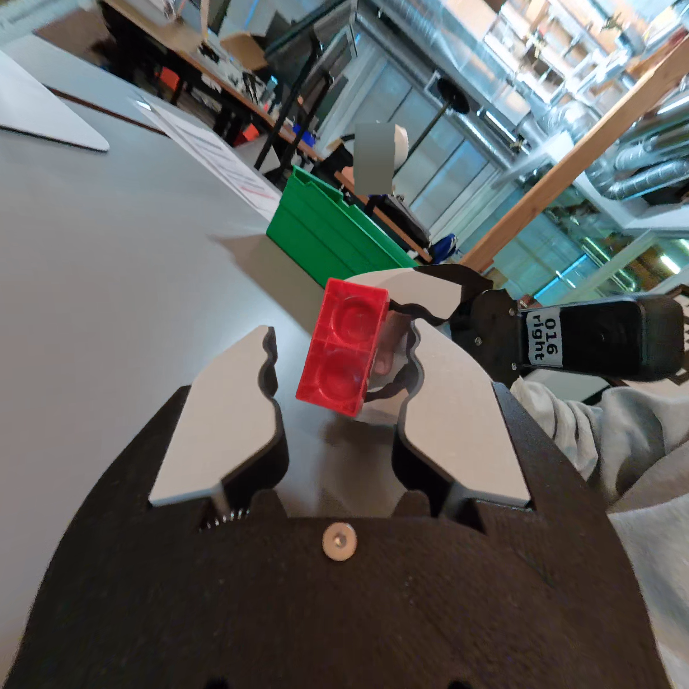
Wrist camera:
<question>Find the depth of the green bin at (328, 238).</question>
<answer>40 cm</answer>
<question>Find the depth of the brick at (345, 345).</question>
<answer>14 cm</answer>
<question>Find the depth of the grey sleeve at (596, 429).</question>
<answer>36 cm</answer>
<question>Find the depth of the surface at (143, 501).</question>
<answer>6 cm</answer>
<question>Find the depth of the table at (93, 279).</question>
<answer>18 cm</answer>
